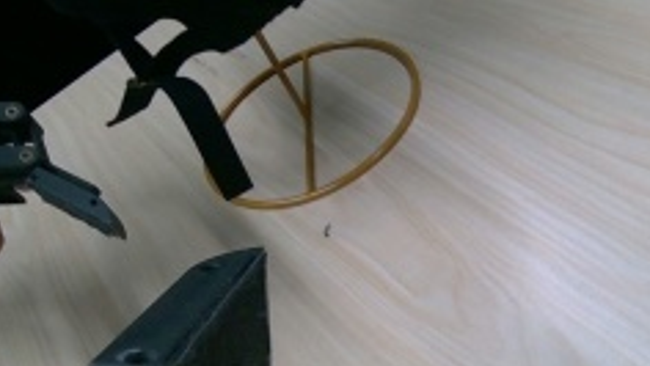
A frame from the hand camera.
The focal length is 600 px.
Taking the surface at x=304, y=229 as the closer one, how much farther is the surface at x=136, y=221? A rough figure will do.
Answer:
I'd say 8 cm.
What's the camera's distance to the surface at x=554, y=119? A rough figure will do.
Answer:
The surface at x=554, y=119 sits about 32 cm away.
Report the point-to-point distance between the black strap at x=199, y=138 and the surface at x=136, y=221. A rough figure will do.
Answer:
It comes to 14 cm.
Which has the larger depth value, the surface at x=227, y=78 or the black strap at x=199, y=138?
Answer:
The surface at x=227, y=78 lies farther out.
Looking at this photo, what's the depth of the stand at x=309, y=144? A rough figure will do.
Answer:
Maybe 40 cm.
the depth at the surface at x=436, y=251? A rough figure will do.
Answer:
The surface at x=436, y=251 sits about 30 cm away.
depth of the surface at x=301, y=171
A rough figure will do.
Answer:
The depth is 39 cm.
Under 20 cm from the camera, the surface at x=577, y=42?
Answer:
no
